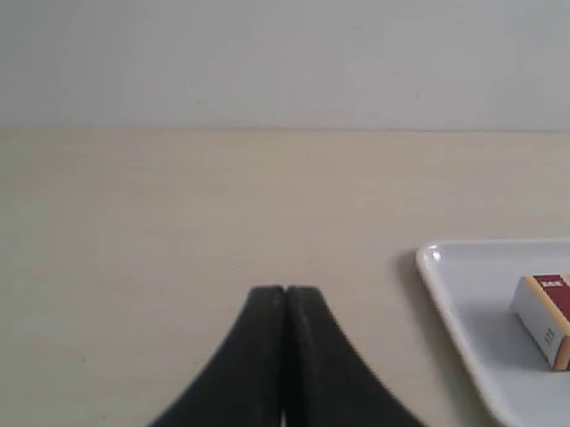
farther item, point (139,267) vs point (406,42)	point (406,42)
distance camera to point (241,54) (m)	0.65
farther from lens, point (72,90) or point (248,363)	point (72,90)
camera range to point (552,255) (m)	0.51
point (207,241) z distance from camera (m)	0.51
